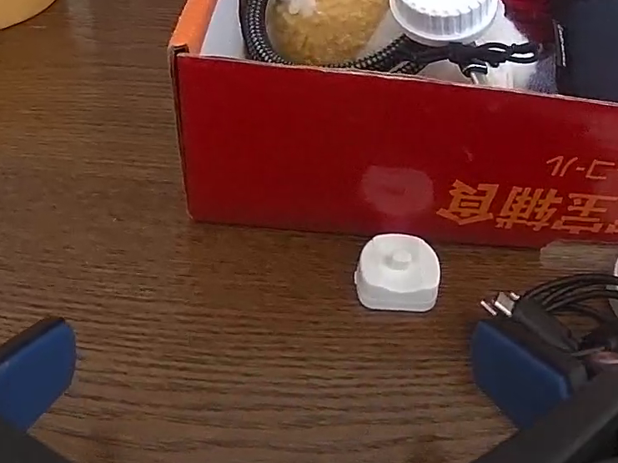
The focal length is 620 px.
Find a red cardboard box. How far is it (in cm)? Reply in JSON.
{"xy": [284, 148], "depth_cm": 19.2}
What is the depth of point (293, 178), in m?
0.20
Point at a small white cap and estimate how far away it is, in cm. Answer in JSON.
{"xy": [400, 268], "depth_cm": 19.6}
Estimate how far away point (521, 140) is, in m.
0.18
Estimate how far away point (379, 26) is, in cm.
25.0
